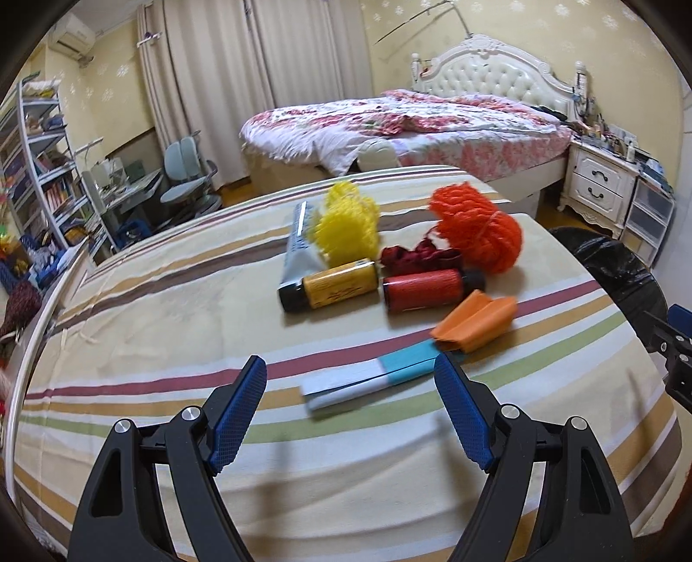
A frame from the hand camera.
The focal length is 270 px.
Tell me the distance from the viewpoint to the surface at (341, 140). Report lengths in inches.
23.7

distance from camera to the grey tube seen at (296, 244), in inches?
8.5

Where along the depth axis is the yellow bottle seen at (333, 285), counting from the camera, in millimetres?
179

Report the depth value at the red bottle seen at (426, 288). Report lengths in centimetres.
16.0

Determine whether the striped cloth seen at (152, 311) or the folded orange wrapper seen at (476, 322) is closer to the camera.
folded orange wrapper

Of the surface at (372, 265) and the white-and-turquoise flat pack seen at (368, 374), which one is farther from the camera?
surface at (372, 265)

